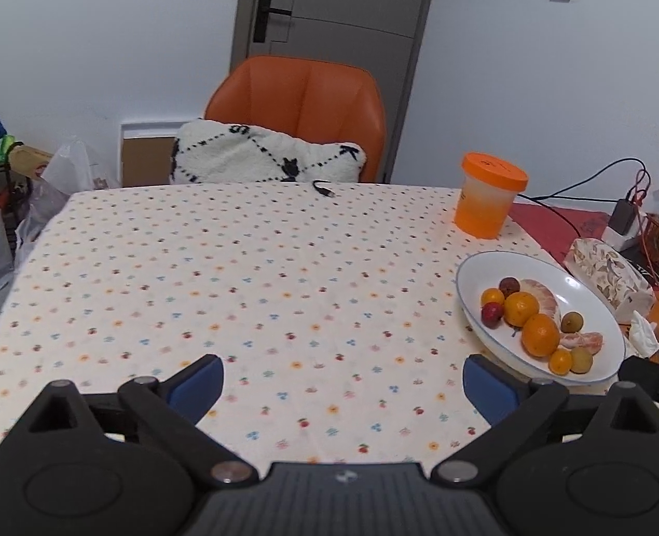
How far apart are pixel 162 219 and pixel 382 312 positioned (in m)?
0.291

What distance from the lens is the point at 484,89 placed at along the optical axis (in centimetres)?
126.9

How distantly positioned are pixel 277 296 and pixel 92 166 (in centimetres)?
138.3

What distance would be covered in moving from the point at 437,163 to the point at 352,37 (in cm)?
70.2

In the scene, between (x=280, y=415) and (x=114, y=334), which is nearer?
(x=280, y=415)

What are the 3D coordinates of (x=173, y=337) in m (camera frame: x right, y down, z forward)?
(-0.131, 0.058, 0.302)

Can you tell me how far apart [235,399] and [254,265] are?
17.0cm

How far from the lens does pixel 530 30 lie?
3.242 feet

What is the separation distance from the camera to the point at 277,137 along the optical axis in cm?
89.2

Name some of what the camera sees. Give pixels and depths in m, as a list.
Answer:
- orange chair (297, 102): 0.962 m
- orange lidded cup (489, 195): 0.500 m
- white plate (603, 318): 0.357 m

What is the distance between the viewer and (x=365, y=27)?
151.9 cm

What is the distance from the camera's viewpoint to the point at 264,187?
0.565 metres

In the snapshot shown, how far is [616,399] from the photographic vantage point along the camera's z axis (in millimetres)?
73

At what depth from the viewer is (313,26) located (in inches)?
57.35

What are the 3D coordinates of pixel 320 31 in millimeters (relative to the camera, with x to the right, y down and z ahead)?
(-48, -1043, 1479)

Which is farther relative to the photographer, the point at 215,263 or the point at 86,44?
the point at 86,44

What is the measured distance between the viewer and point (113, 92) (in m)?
1.357

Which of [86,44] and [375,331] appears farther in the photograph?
[86,44]
